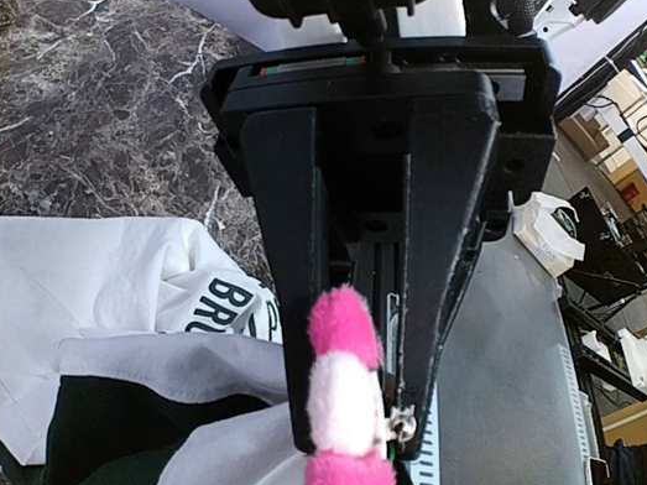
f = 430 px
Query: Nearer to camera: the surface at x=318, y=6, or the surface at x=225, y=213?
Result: The surface at x=318, y=6.
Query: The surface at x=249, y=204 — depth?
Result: 41.3 cm.
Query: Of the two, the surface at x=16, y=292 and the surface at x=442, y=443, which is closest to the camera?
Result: The surface at x=16, y=292.
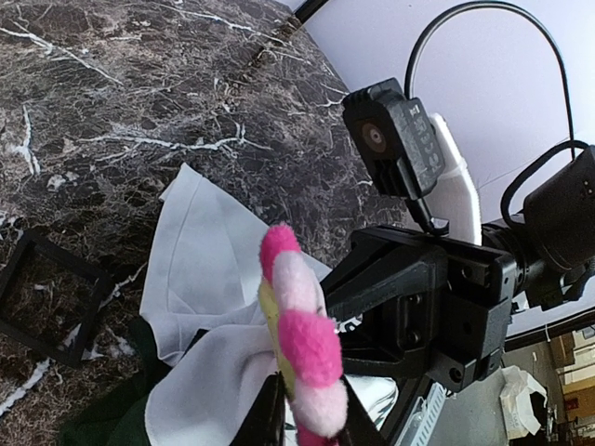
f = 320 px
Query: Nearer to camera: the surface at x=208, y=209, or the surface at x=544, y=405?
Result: The surface at x=208, y=209.
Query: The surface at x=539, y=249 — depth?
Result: 14.9 cm.
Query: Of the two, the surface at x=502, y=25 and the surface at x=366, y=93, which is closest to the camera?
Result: The surface at x=366, y=93.
